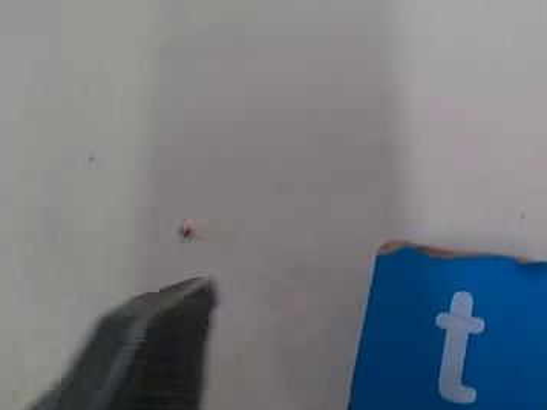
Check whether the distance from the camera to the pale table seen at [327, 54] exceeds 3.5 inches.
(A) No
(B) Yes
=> (B) Yes
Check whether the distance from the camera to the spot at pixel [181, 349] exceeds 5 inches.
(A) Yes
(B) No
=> (B) No
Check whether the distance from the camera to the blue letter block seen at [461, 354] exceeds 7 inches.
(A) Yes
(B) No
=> (B) No
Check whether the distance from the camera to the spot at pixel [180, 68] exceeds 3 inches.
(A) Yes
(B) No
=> (A) Yes
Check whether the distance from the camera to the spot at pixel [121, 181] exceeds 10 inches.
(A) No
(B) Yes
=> (A) No
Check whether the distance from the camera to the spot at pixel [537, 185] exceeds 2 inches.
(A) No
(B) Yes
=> (B) Yes
